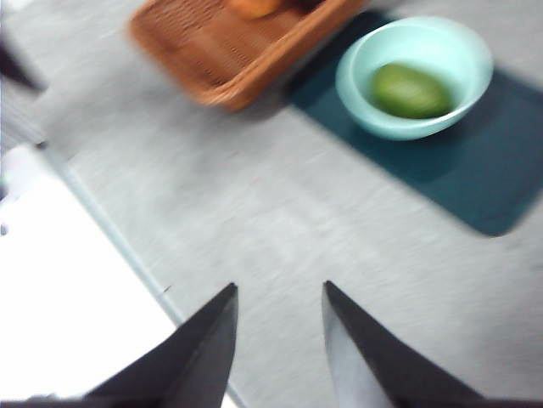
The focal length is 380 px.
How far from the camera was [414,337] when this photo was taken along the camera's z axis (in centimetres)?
31.0

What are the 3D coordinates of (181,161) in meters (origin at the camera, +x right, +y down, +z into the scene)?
(-0.109, -0.048, 0.435)

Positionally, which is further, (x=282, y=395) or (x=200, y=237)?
(x=200, y=237)

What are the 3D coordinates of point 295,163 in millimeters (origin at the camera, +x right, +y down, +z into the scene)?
(18, -41, 400)

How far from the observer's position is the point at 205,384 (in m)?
0.087

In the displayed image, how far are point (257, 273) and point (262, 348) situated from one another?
66 millimetres

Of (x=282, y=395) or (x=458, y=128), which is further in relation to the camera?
(x=458, y=128)

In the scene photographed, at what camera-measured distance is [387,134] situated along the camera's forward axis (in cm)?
36.4

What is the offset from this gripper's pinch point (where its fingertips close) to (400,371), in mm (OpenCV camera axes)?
(22, 2, -50)

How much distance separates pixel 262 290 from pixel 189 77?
230mm

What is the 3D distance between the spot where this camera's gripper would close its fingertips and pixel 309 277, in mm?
229

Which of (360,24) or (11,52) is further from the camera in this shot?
(360,24)

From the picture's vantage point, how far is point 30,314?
1.300 ft

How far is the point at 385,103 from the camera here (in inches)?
14.02

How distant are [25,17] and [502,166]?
725 mm

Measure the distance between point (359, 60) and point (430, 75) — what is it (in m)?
0.066

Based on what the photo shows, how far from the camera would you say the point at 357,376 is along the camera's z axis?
85mm

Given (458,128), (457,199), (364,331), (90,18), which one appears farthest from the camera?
(90,18)

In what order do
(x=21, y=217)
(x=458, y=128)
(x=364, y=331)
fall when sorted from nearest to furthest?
1. (x=364, y=331)
2. (x=458, y=128)
3. (x=21, y=217)

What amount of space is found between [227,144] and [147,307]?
18.9cm

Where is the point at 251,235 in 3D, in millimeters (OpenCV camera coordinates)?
(-26, 33, 377)

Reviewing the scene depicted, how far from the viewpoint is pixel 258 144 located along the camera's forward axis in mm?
421

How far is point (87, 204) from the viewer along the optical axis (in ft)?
1.452

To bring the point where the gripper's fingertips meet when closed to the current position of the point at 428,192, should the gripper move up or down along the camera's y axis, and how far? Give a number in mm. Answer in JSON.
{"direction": "up", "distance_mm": 39}

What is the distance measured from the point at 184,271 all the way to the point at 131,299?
58mm

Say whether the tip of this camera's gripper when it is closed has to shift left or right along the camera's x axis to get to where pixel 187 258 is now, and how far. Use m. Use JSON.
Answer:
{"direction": "left", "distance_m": 0.091}

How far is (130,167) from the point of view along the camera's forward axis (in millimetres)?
448
